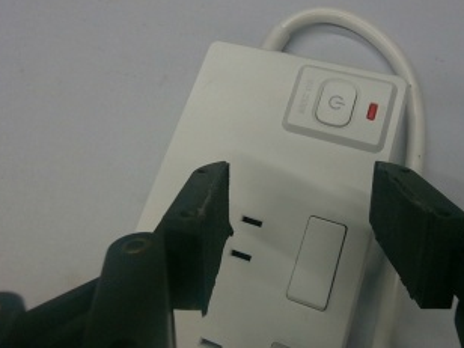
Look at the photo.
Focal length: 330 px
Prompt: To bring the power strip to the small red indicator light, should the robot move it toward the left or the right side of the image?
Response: right

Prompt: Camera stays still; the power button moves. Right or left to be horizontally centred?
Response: left

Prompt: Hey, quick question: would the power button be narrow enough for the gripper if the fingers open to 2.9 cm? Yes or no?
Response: yes

